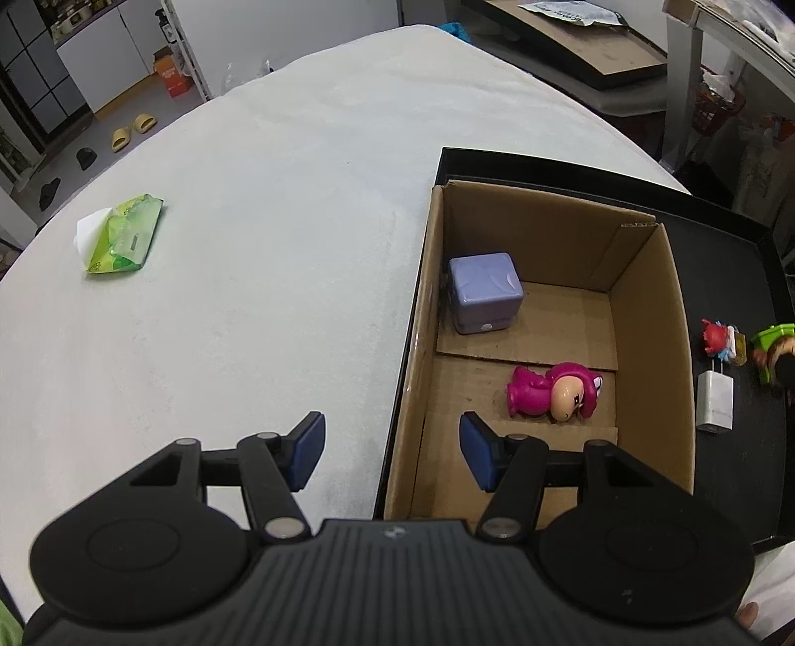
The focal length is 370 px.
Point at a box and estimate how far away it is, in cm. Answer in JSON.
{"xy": [602, 306], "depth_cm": 25.8}
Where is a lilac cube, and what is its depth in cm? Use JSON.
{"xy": [487, 292], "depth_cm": 22.7}
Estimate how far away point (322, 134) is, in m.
0.397
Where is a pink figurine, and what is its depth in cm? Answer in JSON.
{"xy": [570, 389], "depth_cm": 21.1}
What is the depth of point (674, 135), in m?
0.442
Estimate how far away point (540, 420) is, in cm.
23.2
